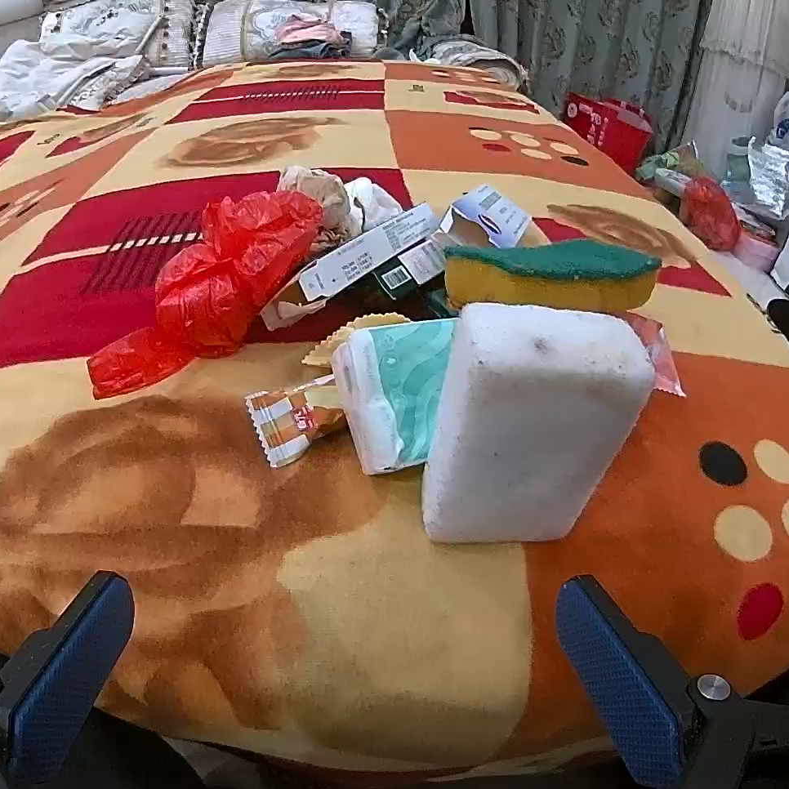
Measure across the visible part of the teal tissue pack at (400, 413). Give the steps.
Actual size ≈ 5.4 cm
Edge pixels: (392, 325), (405, 467)
Size in pixels = sqrt((405 - 392)^2 + (467 - 325)^2) = 143 px
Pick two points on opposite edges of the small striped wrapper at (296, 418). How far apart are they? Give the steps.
Actual size ≈ 2.6 cm
Edge pixels: (289, 390), (306, 453)
Size in pixels = sqrt((306 - 289)^2 + (453 - 390)^2) = 65 px
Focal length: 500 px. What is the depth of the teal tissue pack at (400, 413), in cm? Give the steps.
Depth = focal length * actual size / size in pixels = 500 * 5.4 / 143 = 18.9 cm
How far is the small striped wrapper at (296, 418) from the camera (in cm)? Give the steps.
Depth = focal length * actual size / size in pixels = 500 * 2.6 / 65 = 20.0 cm
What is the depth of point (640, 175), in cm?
179.1
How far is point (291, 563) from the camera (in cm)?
17.6
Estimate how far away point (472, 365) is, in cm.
12.0
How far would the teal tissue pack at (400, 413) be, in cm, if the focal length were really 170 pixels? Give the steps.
Depth = focal length * actual size / size in pixels = 170 * 5.4 / 143 = 6.4 cm
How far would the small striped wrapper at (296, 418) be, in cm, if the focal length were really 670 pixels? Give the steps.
Depth = focal length * actual size / size in pixels = 670 * 2.6 / 65 = 26.8 cm
